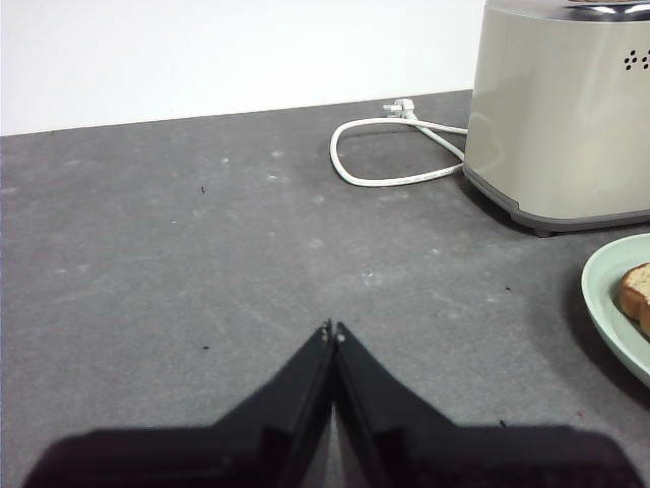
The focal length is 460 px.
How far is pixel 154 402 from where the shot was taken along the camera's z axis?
0.27 metres

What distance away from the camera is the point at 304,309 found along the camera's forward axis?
0.33 m

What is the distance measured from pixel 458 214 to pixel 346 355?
1.163 ft

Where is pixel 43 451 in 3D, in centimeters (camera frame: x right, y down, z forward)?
(-15.0, 10.8, 24.0)

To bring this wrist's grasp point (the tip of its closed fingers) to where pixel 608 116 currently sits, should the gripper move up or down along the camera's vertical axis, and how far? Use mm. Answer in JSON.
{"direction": "up", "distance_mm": 119}

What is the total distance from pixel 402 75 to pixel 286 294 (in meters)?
0.57

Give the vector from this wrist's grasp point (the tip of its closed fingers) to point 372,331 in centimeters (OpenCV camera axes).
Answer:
(2.7, 3.1, 17.5)

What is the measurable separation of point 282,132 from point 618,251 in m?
0.45

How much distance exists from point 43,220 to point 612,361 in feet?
1.61

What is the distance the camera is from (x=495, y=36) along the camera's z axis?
1.274 ft

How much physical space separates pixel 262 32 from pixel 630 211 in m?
0.55

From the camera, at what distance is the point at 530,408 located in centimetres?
25.4

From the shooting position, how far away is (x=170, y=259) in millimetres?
387

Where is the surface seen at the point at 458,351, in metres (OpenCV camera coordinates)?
(0.079, 0.067, 0.290)

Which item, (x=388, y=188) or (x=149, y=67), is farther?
(x=149, y=67)

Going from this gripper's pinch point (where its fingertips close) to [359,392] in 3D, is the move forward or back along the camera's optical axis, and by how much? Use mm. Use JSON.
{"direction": "back", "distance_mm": 42}

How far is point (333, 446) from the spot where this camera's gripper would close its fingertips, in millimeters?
130

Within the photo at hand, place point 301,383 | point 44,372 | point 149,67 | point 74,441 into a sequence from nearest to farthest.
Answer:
1. point 74,441
2. point 301,383
3. point 44,372
4. point 149,67

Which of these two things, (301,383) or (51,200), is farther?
(51,200)

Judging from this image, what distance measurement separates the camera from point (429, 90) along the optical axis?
0.81m

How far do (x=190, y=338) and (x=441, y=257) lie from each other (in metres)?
0.20

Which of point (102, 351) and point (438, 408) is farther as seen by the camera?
point (102, 351)

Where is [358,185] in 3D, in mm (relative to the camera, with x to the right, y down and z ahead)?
(28, -64, 499)

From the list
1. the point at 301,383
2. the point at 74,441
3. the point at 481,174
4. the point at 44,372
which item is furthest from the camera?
the point at 481,174

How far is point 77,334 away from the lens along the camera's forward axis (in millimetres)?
312

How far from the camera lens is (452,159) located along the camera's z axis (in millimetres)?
556

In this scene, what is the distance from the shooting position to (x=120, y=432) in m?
0.06
